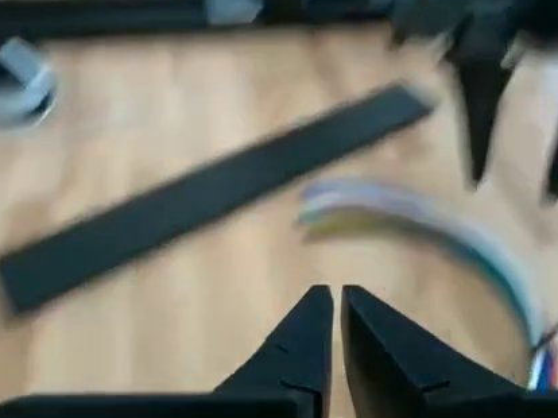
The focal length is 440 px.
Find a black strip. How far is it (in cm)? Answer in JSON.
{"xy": [100, 243], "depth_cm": 31.5}
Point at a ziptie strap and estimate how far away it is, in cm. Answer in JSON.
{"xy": [345, 202], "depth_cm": 35.9}
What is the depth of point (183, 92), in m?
0.428
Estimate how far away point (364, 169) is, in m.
0.384
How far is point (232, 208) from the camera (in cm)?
34.4
